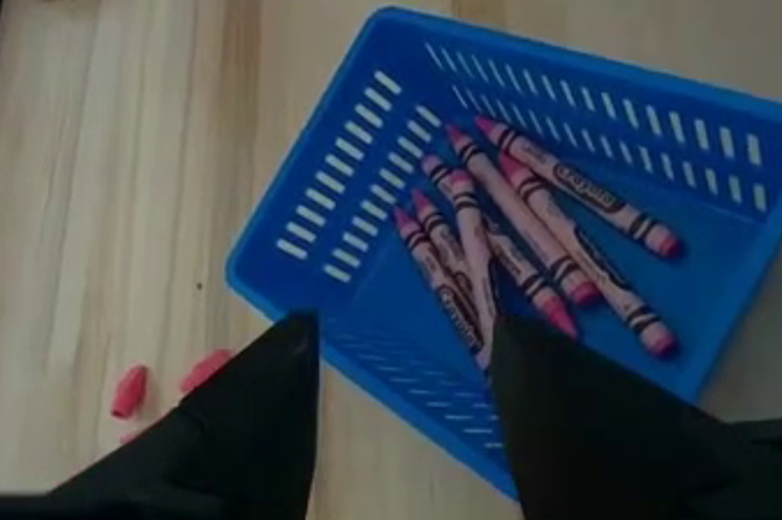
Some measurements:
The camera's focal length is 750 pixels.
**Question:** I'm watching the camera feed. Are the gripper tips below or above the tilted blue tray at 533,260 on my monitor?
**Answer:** Below.

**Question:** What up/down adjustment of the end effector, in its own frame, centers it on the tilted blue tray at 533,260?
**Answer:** 4.5 cm down.

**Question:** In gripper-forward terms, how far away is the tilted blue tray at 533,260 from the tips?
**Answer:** 13.8 cm.

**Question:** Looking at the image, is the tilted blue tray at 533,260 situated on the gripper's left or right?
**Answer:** Right.

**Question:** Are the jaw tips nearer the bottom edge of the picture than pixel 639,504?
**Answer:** No.

